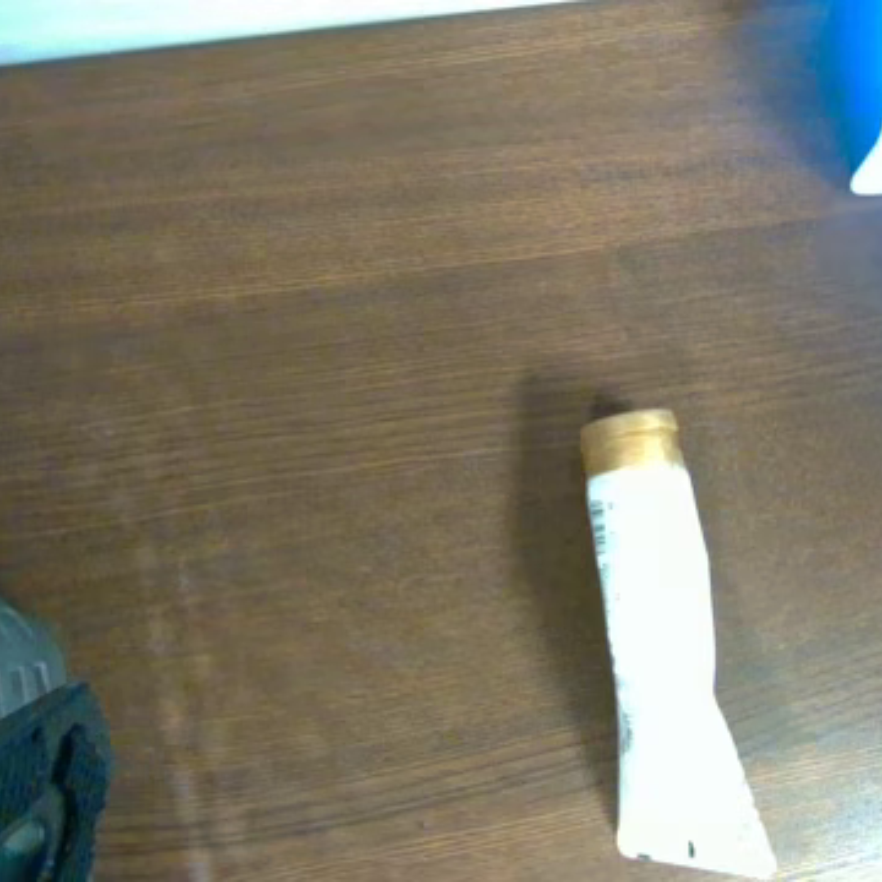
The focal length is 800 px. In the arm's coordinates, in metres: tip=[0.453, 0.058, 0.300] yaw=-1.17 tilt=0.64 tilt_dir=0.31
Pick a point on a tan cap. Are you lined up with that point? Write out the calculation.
Tan cap: at (630, 439)
Spot straight below the gripper: (463, 619)
Gap right in the picture ≈ 0.078 m
Gap up in the picture ≈ 0.086 m
Picture right, in the arm's axes = (cos(yaw), sin(yaw)) = (cos(-1.17), sin(-1.17)) = (0.390, -0.921)
Picture up, in the arm's axes = (-sin(yaw), cos(yaw)) = (0.921, 0.390)
Move = gap right * picture right + gap up * picture up = 0.078 * (0.390, -0.921) + 0.086 * (0.921, 0.390) = (0.110, -0.038) m
Target = tip + move = (0.453, 0.058) + (0.110, -0.038) = (0.563, 0.020) m
Length of the move = sqrt(0.110^2 + (-0.038)^2) = 0.116 m
Lined up (within 0.02 m)? 0.116 >= 0.02, so no
